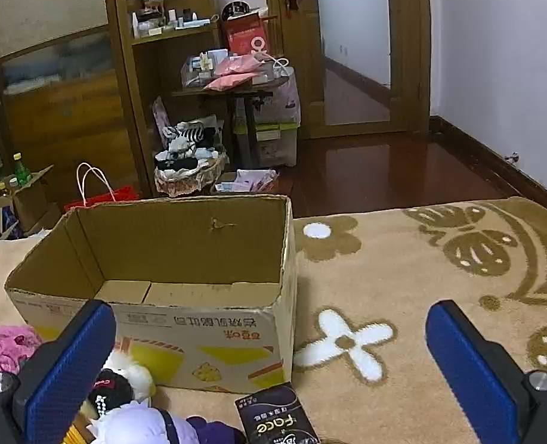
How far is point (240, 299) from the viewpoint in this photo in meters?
0.38

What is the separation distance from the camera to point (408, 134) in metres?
2.06

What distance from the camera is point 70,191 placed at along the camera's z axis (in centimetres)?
148.1

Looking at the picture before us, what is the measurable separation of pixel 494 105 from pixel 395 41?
67.7cm

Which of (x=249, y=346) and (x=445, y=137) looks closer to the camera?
(x=249, y=346)

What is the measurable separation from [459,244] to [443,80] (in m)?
1.80

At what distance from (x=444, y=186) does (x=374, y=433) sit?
1473mm

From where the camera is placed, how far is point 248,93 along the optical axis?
1.26 metres

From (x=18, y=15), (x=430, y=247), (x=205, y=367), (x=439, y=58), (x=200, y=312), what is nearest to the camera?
(x=200, y=312)

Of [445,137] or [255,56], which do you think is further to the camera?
[445,137]

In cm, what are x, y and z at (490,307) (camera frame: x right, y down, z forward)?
(21.6, 8.9, 31.5)

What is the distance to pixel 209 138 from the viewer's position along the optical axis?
1457 millimetres

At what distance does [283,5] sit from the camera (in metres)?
1.62

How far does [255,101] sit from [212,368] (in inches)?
45.41

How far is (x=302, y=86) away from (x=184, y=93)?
33.43 inches

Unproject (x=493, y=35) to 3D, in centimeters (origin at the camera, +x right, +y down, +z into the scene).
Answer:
(98.8, -81.2, 127.0)

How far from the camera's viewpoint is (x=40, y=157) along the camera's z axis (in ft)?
4.58

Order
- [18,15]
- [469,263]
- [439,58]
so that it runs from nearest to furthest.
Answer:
[469,263], [18,15], [439,58]

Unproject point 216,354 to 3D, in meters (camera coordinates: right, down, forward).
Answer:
(-0.042, 0.099, 0.259)

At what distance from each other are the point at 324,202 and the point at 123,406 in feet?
4.24

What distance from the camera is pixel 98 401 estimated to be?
0.712 feet

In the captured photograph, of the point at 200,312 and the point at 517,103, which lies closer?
the point at 200,312

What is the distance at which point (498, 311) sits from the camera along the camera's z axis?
1.009ft
